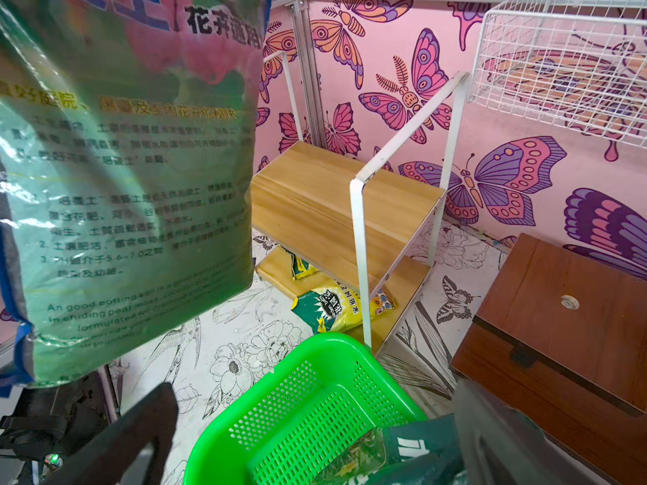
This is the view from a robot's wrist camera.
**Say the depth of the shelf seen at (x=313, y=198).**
0.438 metres.

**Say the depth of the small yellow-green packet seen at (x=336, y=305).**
0.480 metres.

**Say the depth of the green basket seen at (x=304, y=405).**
0.451 metres.

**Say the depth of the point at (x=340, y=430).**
0.429 metres.

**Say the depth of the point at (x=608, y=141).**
0.405 metres.

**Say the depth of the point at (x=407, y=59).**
0.548 metres.

